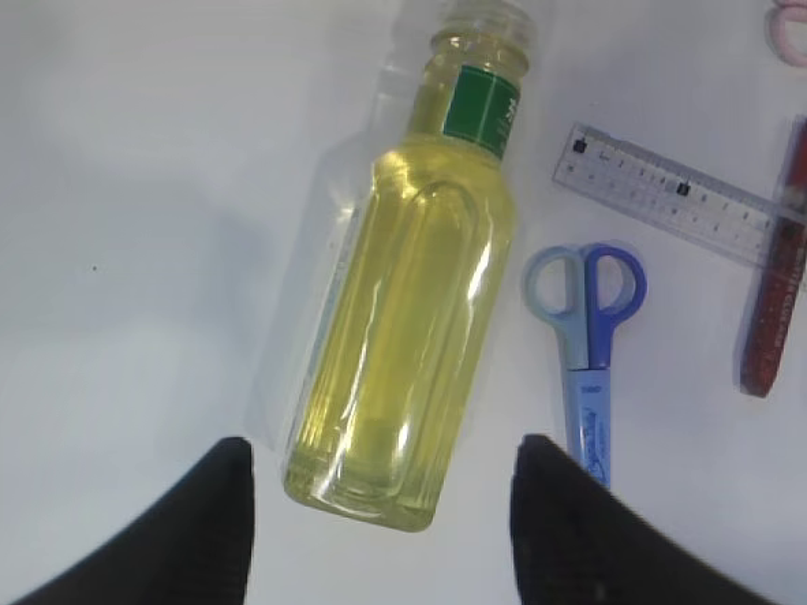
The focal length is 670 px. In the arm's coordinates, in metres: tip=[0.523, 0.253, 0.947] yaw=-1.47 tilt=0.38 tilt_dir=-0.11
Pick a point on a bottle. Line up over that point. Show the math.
Bottle: at (395, 355)
Going straight down, the gripper lands at: (350, 394)
Gap right in the picture: about 0.016 m
Gap up in the picture: about 0.013 m
Picture right, in the arm's axes = (cos(yaw), sin(yaw)) = (cos(-1.47), sin(-1.47)) = (0.101, -0.995)
Picture up, in the arm's axes = (-sin(yaw), cos(yaw)) = (0.995, 0.101)
Move = gap right * picture right + gap up * picture up = 0.016 * (0.101, -0.995) + 0.013 * (0.995, 0.101) = (0.015, -0.015) m
Target = tip + move = (0.523, 0.253) + (0.015, -0.015) = (0.538, 0.238) m
Length of the move = sqrt(0.015^2 + (-0.015)^2) = 0.021 m
Lined up already (within 0.02 m)? 0.021 >= 0.02, so no
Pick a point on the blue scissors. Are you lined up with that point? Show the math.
Blue scissors: at (586, 327)
Going straight down, the gripper lands at: (350, 394)
Gap right in the picture: about 0.108 m
Gap up in the picture: about 0.023 m
Picture right, in the arm's axes = (cos(yaw), sin(yaw)) = (cos(-1.47), sin(-1.47)) = (0.101, -0.995)
Picture up, in the arm's axes = (-sin(yaw), cos(yaw)) = (0.995, 0.101)
Move = gap right * picture right + gap up * picture up = 0.108 * (0.101, -0.995) + 0.023 * (0.995, 0.101) = (0.034, -0.105) m
Target = tip + move = (0.523, 0.253) + (0.034, -0.105) = (0.557, 0.148) m
Length of the move = sqrt(0.034^2 + (-0.105)^2) = 0.110 m
Lined up (within 0.02 m)? 0.110 >= 0.02, so no
